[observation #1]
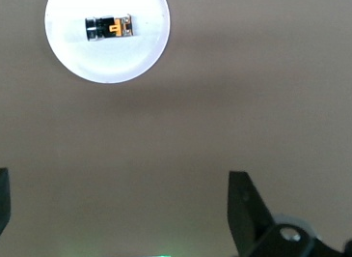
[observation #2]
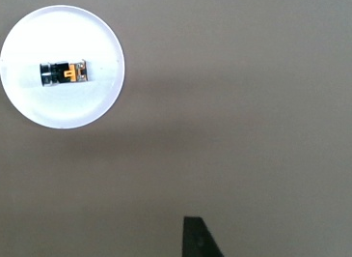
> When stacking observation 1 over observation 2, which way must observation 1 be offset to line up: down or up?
down
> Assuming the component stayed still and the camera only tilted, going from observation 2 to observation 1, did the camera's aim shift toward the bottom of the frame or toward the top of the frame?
toward the bottom of the frame
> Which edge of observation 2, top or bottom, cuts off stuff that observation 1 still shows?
bottom
